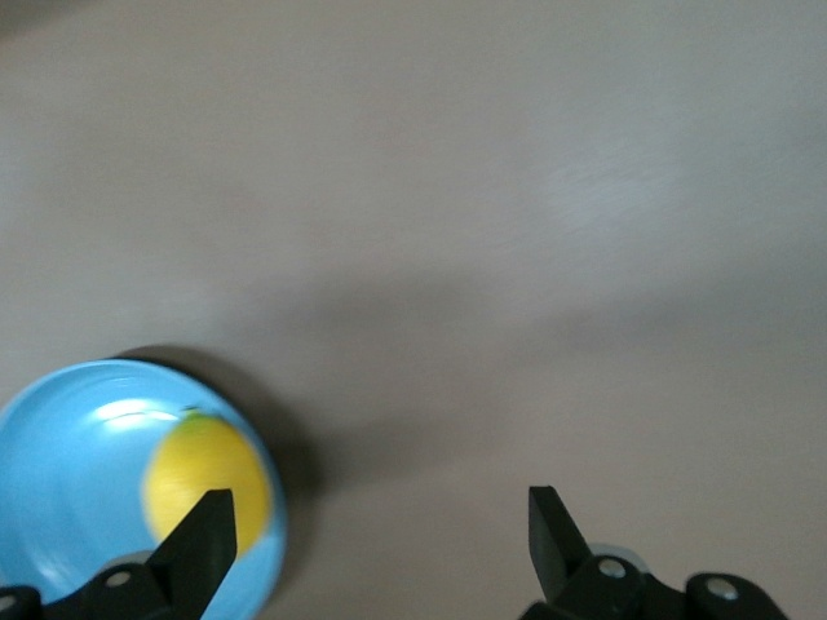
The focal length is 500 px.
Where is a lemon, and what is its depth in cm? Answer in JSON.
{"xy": [204, 455], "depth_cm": 27.3}
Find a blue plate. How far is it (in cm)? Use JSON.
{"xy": [82, 432], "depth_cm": 31.6}
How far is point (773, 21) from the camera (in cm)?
26.5
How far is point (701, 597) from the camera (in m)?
0.094
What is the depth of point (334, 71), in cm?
28.7
